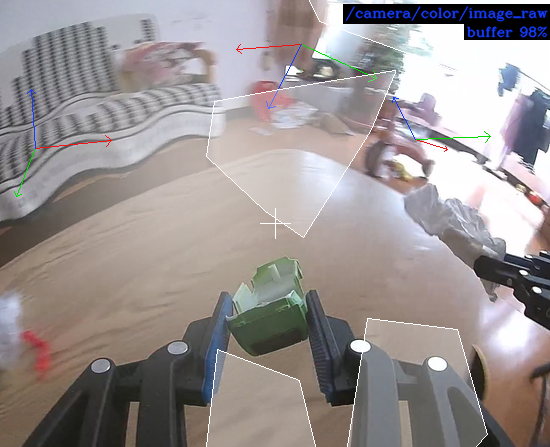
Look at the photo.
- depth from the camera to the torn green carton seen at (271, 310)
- 0.096 meters
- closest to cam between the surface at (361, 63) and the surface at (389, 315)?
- the surface at (389, 315)
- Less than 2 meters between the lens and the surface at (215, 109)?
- yes
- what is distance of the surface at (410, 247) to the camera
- 0.373 meters
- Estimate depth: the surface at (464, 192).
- 1.646 meters
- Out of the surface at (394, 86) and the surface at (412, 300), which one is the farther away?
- the surface at (394, 86)
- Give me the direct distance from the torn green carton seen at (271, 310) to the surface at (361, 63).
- 2.507 meters
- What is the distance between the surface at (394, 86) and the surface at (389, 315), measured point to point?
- 2.543 meters
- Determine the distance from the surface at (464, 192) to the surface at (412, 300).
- 1.927 meters
